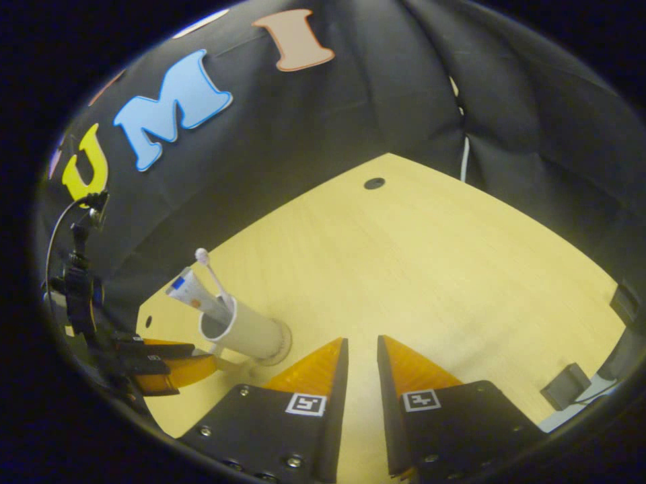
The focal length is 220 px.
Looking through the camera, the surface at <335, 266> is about thirty-eight centimetres away.
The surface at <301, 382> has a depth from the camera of nine centimetres.
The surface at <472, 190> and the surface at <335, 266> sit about thirty-three centimetres from each other.
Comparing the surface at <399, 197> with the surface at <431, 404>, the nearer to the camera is the surface at <431, 404>.
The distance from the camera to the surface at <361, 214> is forty-six centimetres.
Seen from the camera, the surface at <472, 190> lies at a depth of thirty-seven centimetres.
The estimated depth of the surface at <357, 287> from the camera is thirty-two centimetres.
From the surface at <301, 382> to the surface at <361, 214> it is forty-one centimetres.
